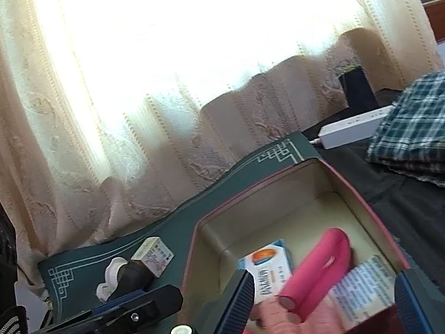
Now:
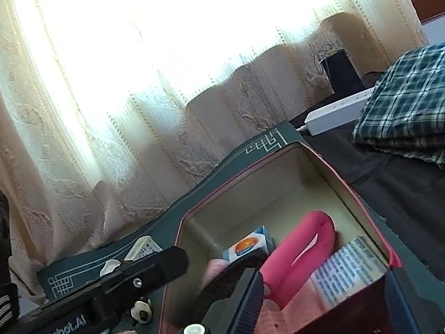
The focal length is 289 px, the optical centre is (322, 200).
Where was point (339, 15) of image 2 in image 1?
[357, 31]
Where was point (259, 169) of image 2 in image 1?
[276, 181]
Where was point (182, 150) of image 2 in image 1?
[194, 153]
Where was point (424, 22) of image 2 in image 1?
[439, 42]
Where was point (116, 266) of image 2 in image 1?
[121, 265]
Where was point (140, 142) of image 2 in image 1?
[152, 142]
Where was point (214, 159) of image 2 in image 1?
[224, 164]
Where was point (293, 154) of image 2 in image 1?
[310, 169]
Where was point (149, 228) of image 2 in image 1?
[156, 228]
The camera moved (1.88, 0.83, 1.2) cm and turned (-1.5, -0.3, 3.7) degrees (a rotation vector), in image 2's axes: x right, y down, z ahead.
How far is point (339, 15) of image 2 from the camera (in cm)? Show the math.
In image 1: (357, 31)
Lens distortion: too large to triangulate
Depth by eye ≈ 54.7 cm
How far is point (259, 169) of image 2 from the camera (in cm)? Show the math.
In image 1: (276, 181)
Lens distortion: small
With the camera's turn undone = (276, 181) rotated by (1.5, 0.3, -3.7) degrees = (276, 176)
Shift in x = 276 − 259 = 17 px
Pixels from centre = 276 − 322 = -46 px
Depth = (focal length × move right − pixels from centre × move ahead) ÷ shift = (289 × 1.88 − (-46) × 1.2) ÷ 17 = (543.32 − (-55.2)) ÷ 17 = 598.52 ÷ 17 = 35.2 cm
